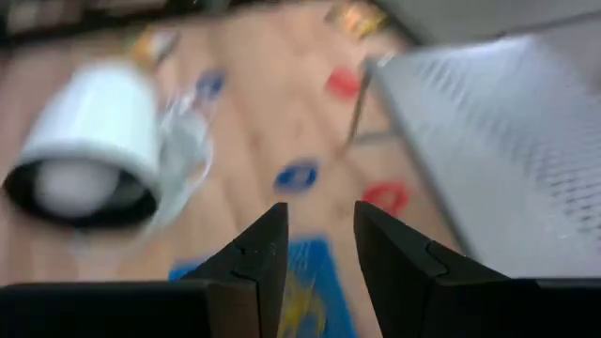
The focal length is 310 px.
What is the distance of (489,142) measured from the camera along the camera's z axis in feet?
0.896

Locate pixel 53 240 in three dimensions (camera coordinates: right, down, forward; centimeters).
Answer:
(-28.5, 8.5, 35.2)

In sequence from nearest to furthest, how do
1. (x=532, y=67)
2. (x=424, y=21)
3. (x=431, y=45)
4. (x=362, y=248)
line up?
(x=362, y=248)
(x=532, y=67)
(x=431, y=45)
(x=424, y=21)

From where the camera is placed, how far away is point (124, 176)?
0.274m

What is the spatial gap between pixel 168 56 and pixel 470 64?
0.494 meters

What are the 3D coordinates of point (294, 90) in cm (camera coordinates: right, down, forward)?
(-0.8, -12.8, 51.3)

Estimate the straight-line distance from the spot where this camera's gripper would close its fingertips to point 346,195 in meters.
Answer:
0.291

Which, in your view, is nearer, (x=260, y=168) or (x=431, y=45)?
(x=260, y=168)

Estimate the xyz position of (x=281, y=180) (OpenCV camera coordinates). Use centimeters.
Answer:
(-2.4, 1.8, 40.6)

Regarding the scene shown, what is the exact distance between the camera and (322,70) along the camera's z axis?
54.4 cm

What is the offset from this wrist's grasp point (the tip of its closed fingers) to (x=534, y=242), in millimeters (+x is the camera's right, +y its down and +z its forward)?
(159, 36, 109)

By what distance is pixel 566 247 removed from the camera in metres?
0.216

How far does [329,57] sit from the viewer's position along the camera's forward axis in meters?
0.567

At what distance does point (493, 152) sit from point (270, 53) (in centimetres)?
42.6

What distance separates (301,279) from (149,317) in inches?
11.27

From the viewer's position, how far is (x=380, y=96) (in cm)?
31.6

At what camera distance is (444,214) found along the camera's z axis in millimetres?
238

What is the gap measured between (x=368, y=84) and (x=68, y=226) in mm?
336

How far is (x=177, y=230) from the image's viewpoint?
1.193 feet

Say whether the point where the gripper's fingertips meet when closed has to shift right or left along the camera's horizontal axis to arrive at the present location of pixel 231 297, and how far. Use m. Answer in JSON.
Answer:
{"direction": "left", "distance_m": 0.021}

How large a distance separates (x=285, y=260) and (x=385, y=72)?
0.929 feet

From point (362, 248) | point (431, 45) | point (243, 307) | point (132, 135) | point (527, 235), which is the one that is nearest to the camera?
point (243, 307)

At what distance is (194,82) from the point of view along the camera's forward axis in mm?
522

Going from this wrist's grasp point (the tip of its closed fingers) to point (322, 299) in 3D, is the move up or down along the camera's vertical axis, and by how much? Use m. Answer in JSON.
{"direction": "down", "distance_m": 0.111}

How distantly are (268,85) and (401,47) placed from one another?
276 millimetres

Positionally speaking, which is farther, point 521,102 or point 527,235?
point 521,102

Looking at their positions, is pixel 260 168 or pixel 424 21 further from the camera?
pixel 424 21
